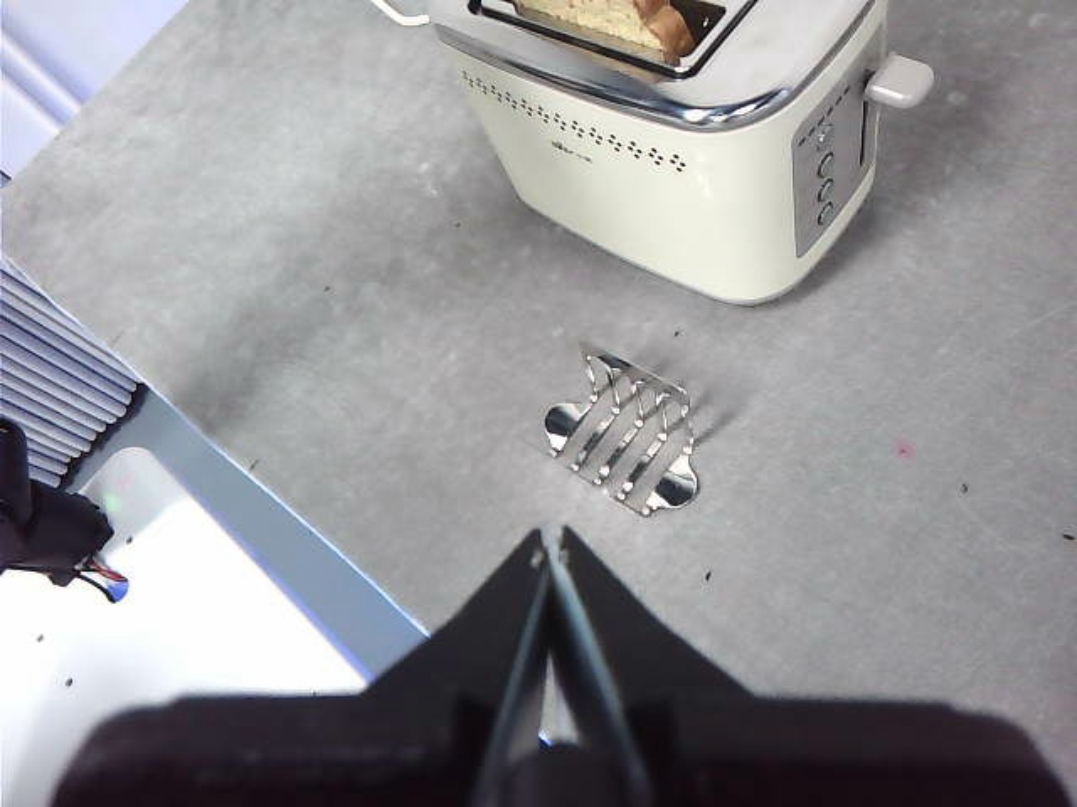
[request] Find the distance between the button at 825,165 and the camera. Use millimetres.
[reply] Estimated at 408 mm.
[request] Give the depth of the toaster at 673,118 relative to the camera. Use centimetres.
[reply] That's 36.2 cm.
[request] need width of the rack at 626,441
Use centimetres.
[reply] My estimate is 9.7 cm.
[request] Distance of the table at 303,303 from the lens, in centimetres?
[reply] Its depth is about 62.7 cm.
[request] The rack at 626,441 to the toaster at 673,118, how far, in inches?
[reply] 8.1 in or so.
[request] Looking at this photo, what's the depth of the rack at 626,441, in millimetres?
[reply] It's about 489 mm away.
